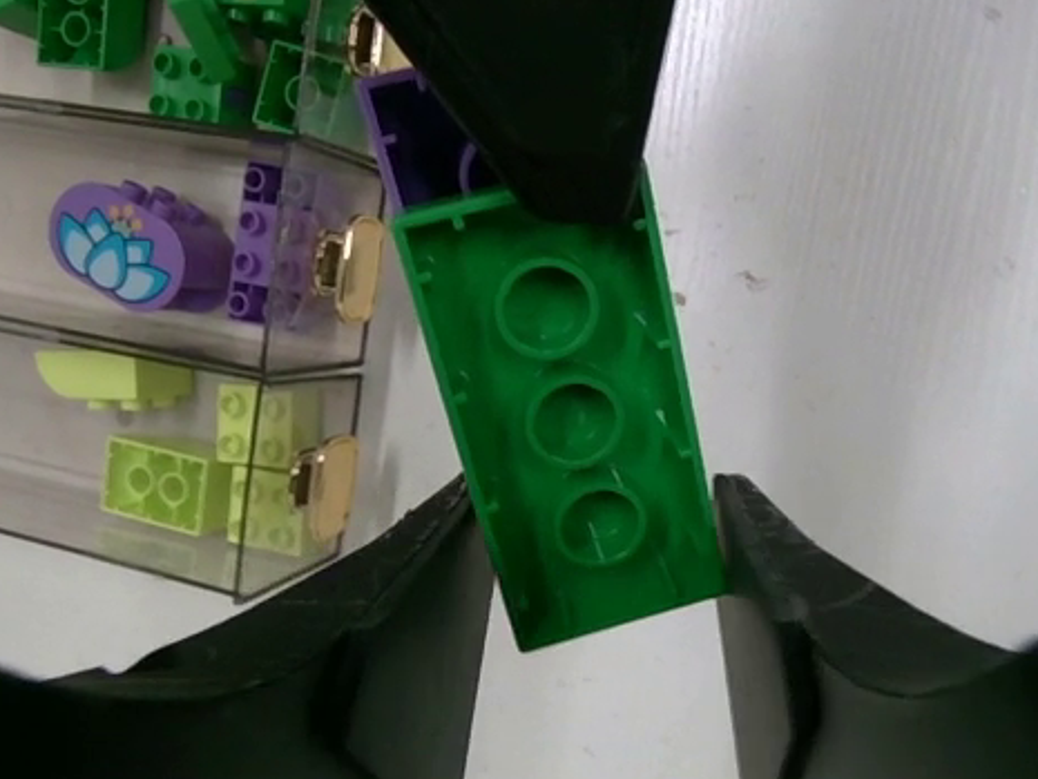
Does the purple lego at pixel (139, 244) sit sideways between the green lego at pixel (550, 327) and the image's left edge? Answer: Yes
If the box drawn around the green lego at pixel (550, 327) is expanded until it covers the purple lego at pixel (139, 244) too, which vertical edge of the box stays where it was, the right or left one? Answer: Right
